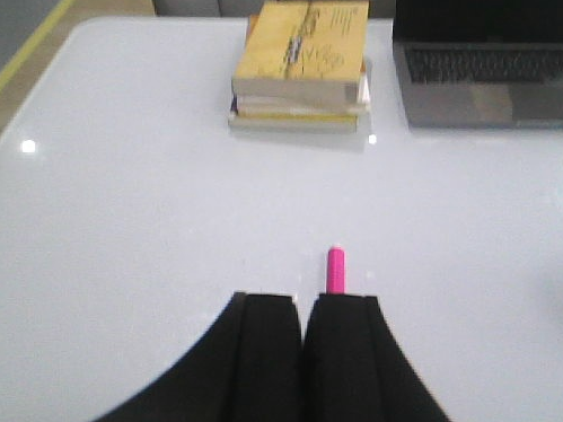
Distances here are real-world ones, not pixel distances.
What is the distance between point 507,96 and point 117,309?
20.09 inches

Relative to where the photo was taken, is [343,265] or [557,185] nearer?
[343,265]

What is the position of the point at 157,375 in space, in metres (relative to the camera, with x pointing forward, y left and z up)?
(0.431, 0.095, -0.126)

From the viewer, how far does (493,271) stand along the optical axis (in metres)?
0.491

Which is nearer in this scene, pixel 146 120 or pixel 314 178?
pixel 314 178

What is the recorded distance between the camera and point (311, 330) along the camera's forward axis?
105 millimetres

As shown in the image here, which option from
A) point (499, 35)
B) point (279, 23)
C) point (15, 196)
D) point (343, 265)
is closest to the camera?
point (343, 265)

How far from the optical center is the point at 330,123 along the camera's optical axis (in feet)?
2.093

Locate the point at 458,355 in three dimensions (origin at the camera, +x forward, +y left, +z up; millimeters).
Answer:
(433, -140, -114)

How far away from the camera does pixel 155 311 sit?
18.64 inches

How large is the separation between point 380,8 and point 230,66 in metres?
0.433

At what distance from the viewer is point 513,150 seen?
0.610 meters

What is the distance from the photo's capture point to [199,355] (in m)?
0.092

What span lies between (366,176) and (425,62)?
24.5 centimetres

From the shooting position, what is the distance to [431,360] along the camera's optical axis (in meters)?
0.430

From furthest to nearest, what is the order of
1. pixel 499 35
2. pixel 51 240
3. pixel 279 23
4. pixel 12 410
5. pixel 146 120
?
1. pixel 499 35
2. pixel 279 23
3. pixel 146 120
4. pixel 51 240
5. pixel 12 410

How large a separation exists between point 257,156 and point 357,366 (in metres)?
0.535

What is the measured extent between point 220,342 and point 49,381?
388 millimetres

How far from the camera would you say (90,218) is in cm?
55.6

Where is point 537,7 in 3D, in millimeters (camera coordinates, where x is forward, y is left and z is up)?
(750, -352, 280)

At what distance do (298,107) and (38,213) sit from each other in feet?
0.970

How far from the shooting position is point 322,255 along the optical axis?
51.1 centimetres

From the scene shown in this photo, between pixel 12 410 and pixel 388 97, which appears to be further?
pixel 388 97
